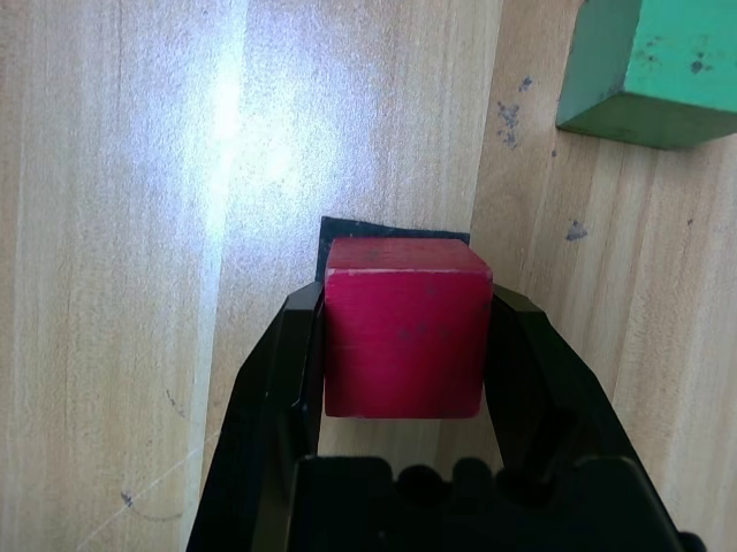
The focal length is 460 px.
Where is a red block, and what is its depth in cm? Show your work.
Location: (402, 340)
Endpoints: (325, 327), (488, 329)
Apparent size = √((488 − 325)² + (329 − 327)²) = 163 px
True size ≈ 3.7 cm
Distance from the camera = focal length × true size ÷ apparent size = 460 × 3.7 ÷ 163 = 10.4 cm
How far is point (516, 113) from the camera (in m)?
0.13
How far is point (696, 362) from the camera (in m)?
0.14
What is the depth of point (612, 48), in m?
0.10
